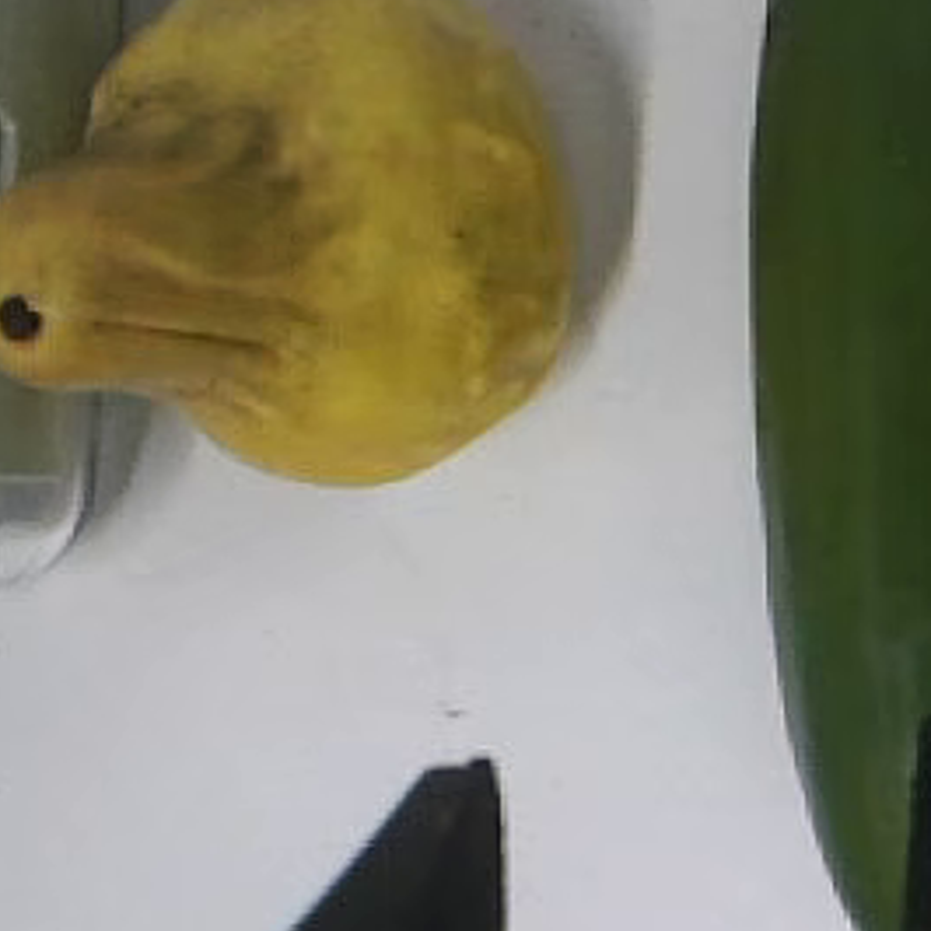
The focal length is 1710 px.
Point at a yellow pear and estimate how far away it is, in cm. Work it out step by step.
Location: (302, 239)
Endpoints: (89, 125), (566, 299)
Span in the image = sqrt((566 - 89)^2 + (299 - 125)^2) = 508 px
True span ≈ 6.6 cm
Depth = focal length * true span / span in the image = 1710 * 6.6 / 508 = 22.2 cm
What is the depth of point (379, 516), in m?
0.280
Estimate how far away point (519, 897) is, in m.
0.273
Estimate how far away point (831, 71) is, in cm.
21.9
